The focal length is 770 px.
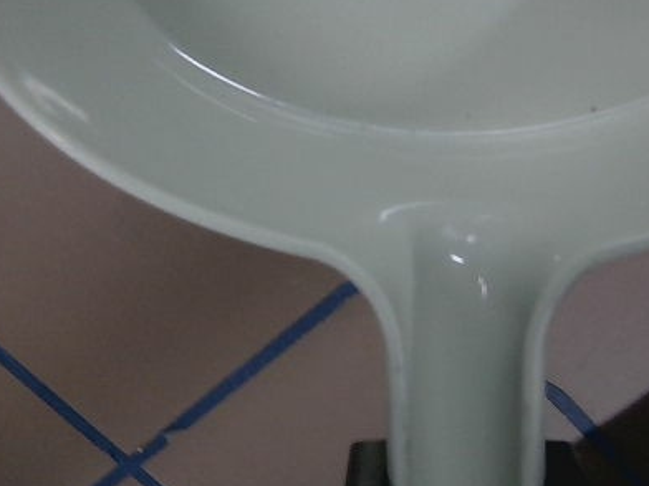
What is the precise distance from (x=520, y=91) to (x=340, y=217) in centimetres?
6.6

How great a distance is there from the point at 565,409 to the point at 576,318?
5.9 cm

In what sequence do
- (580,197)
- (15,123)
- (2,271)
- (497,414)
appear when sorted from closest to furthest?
1. (497,414)
2. (580,197)
3. (15,123)
4. (2,271)

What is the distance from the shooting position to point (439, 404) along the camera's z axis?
0.493 feet

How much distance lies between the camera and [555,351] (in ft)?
1.39

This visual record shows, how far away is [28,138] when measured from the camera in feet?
1.43

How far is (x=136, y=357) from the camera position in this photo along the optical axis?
1.570ft

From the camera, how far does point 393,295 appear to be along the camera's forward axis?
158 millimetres

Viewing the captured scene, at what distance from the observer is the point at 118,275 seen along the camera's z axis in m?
0.46

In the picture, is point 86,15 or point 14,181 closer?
point 86,15

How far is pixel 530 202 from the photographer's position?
173 mm

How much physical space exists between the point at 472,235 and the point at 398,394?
0.122 feet

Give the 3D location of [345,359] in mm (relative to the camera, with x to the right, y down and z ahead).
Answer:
(12, 68, 451)

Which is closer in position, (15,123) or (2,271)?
(15,123)

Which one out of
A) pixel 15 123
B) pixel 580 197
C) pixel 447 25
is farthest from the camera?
pixel 15 123

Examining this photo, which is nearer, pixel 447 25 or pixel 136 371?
pixel 447 25

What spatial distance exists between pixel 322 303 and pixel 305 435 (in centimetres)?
9.1

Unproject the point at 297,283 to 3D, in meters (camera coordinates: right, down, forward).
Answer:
(-0.015, 0.023, 0.439)

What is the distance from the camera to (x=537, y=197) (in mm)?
175

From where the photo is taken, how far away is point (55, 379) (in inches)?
19.53

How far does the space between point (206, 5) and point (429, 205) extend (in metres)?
0.08

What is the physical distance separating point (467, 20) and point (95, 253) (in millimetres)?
313

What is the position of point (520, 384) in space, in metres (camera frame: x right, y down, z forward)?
(0.038, 0.028, 0.148)
